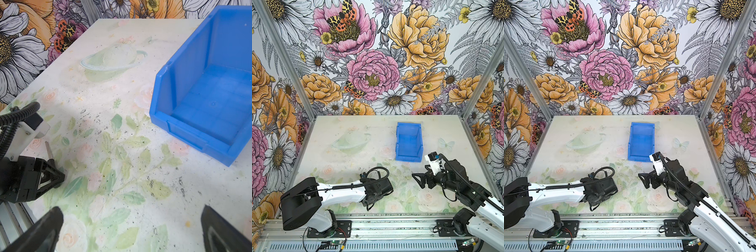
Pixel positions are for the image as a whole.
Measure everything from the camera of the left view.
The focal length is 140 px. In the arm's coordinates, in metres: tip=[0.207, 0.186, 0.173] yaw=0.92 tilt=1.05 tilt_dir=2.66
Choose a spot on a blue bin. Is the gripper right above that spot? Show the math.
Blue bin: pixel (217, 98)
Where the gripper would land: (159, 220)
Error right in the image ≈ 0.150 m
Error up in the image ≈ 0.211 m
Image right, in the arm's axes = (cos(yaw), sin(yaw)) = (cos(0.92), sin(0.92)) = (0.606, 0.796)
Image up, in the arm's axes = (-sin(yaw), cos(yaw)) = (-0.796, 0.606)
Move = error right × image right + error up × image up = 0.150 × (0.606, 0.796) + 0.211 × (-0.796, 0.606) = (-0.077, 0.247) m
Target = tip + move = (0.207, 0.186) + (-0.077, 0.247) = (0.130, 0.433) m
Distance to move = √((-0.077)² + 0.247²) = 0.259 m
Lined up (within 0.02 m)? 0.259 ≥ 0.02, so no
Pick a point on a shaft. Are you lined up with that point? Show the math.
Shaft: pixel (49, 150)
Where the gripper would land: (159, 220)
Error right in the image ≈ -0.276 m
Error up in the image ≈ 0.157 m
Image right, in the arm's axes = (cos(yaw), sin(yaw)) = (cos(0.92), sin(0.92)) = (0.606, 0.796)
Image up, in the arm's axes = (-sin(yaw), cos(yaw)) = (-0.796, 0.606)
Move = error right × image right + error up × image up = -0.276 × (0.606, 0.796) + 0.157 × (-0.796, 0.606) = (-0.292, -0.125) m
Target = tip + move = (0.207, 0.186) + (-0.292, -0.125) = (-0.085, 0.061) m
Distance to move = √((-0.292)² + (-0.125)²) = 0.318 m
Lined up (within 0.02 m)? 0.318 ≥ 0.02, so no
